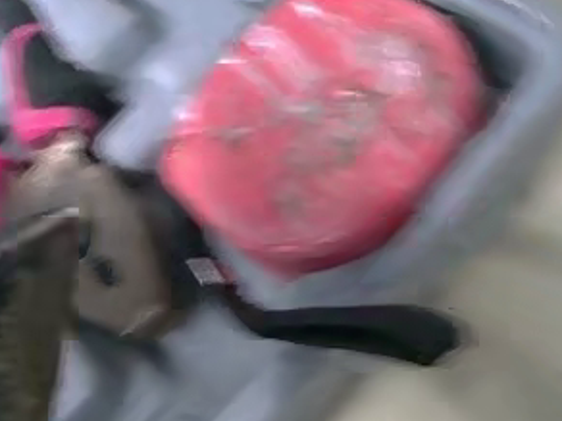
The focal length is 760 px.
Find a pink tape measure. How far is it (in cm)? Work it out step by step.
Location: (324, 141)
Edge pixels: (230, 245), (419, 3)
Apparent size = √((419 - 230)² + (245 - 3)²) = 307 px
True size ≈ 5.5 cm
Distance = focal length × true size / apparent size = 760 × 5.5 / 307 = 13.6 cm
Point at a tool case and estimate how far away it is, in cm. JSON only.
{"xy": [526, 81], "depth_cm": 11.9}
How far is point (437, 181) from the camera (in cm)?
12.0
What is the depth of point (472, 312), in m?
0.119
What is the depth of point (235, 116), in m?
0.146
